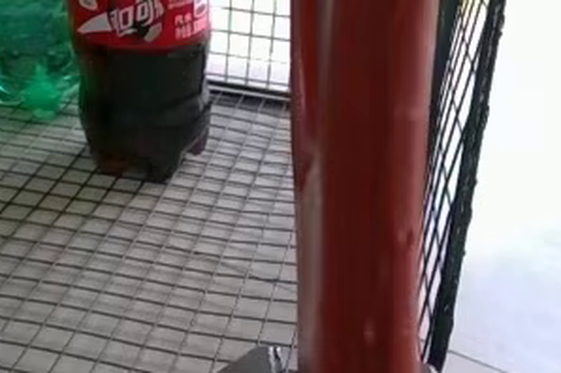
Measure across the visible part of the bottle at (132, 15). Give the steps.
True span ≈ 5.6 cm
Endpoints: (70, 15), (209, 15)
Apparent span = 209 − 70 = 139 px
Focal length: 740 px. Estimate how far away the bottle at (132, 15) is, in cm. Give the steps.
Distance = focal length × true span / apparent span = 740 × 5.6 / 139 = 29.8 cm
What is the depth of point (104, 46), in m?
0.293
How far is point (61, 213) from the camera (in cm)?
31.9
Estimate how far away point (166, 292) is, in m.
0.284
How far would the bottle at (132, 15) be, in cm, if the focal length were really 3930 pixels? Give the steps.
Distance = focal length × true span / apparent span = 3930 × 5.6 / 139 = 158.3 cm
